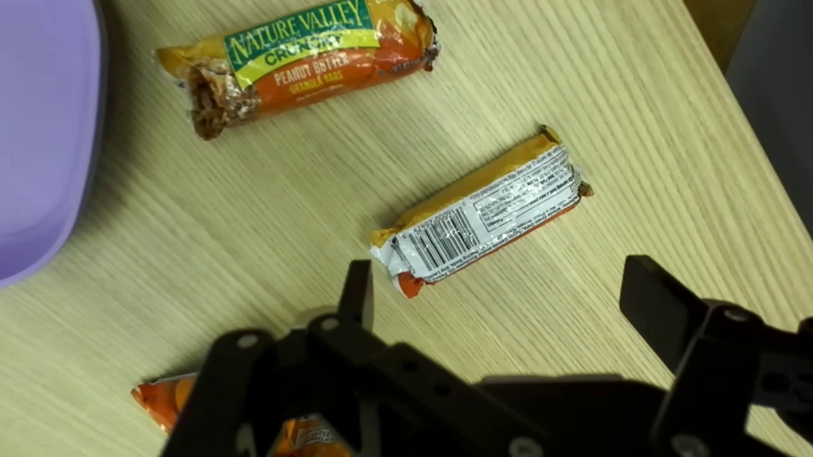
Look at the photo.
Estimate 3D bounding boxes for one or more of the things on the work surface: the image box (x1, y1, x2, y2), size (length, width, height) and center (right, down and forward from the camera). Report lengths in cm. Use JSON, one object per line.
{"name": "orange snack bag", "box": [370, 126, 593, 298], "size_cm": [11.7, 4.4, 2.8], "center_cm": [3.8, -0.9, 25.7]}

